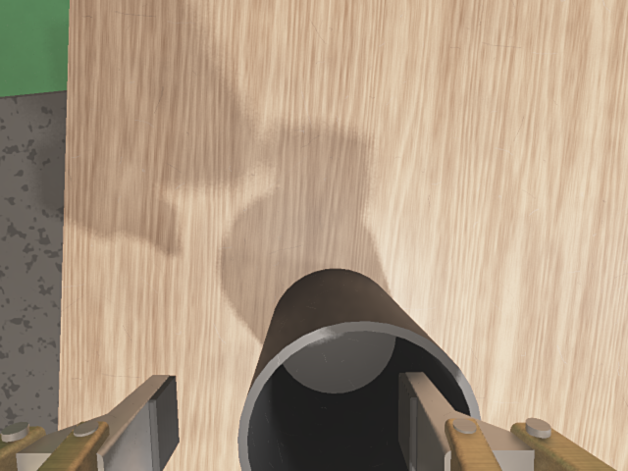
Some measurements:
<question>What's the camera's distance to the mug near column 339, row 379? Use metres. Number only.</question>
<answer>0.217</answer>
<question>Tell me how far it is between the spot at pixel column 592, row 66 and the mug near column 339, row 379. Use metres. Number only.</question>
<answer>0.234</answer>
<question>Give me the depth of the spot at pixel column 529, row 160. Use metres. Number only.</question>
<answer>0.215</answer>
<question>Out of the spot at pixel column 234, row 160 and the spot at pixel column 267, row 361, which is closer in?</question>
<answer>spot at pixel column 267, row 361</answer>
